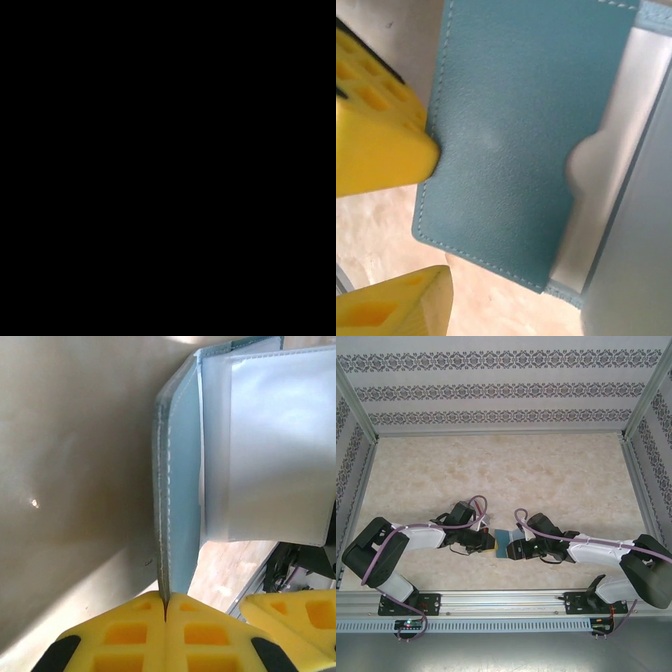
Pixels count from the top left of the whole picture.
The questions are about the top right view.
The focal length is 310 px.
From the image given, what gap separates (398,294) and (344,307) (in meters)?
0.011

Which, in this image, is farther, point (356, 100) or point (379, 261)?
point (379, 261)

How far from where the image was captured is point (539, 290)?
115 mm

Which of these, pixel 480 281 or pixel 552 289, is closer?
pixel 552 289

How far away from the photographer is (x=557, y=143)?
99 mm

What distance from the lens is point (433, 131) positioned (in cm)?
11.5

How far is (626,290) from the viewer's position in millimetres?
78

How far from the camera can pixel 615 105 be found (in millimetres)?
100

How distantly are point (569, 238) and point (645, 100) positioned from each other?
2.18 inches

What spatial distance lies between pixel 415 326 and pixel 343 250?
0.199 metres

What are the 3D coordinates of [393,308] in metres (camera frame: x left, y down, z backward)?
(0.025, 0.032, -0.072)

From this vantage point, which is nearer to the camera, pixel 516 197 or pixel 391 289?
pixel 391 289

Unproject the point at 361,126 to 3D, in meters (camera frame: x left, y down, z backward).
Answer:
(0.041, -0.012, -0.092)

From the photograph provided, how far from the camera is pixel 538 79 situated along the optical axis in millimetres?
95

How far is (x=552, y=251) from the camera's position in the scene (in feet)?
0.361

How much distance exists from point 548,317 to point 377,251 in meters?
0.130

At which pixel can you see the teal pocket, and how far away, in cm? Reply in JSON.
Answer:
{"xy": [524, 122], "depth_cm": 10.0}

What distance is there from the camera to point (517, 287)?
131 mm
